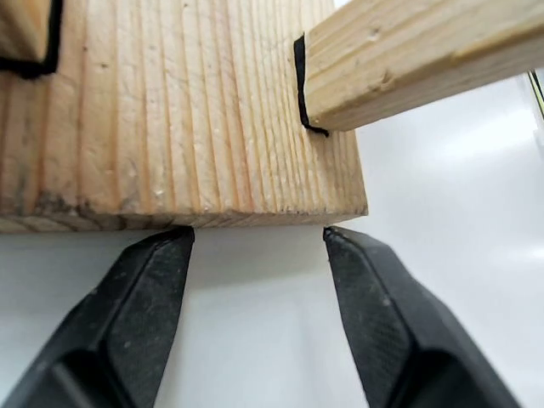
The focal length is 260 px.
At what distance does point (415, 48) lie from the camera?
70 mm

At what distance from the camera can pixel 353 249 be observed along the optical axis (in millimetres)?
75

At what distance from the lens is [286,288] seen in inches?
4.38

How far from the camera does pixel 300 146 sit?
102 millimetres

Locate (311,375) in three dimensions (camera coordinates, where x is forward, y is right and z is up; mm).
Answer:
(105, 18, -64)

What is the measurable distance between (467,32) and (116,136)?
90 millimetres

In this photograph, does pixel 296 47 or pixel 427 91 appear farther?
pixel 296 47

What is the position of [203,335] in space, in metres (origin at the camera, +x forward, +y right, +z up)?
(0.091, -0.023, -0.041)

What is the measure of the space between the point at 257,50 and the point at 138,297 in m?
0.09

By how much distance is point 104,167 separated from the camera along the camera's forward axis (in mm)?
65

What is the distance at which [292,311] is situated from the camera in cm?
10.9

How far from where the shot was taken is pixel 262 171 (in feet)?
0.30

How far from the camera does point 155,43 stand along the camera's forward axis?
76 mm

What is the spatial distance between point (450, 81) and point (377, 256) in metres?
0.05

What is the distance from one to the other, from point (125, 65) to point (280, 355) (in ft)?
0.36

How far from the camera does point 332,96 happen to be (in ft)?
0.31

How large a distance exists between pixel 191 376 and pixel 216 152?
7.4cm

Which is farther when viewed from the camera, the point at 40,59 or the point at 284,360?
the point at 284,360

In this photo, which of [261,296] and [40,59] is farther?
[261,296]

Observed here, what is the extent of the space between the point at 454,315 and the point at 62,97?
0.340 feet

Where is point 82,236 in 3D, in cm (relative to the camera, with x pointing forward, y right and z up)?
(8.1, -5.8, -0.6)
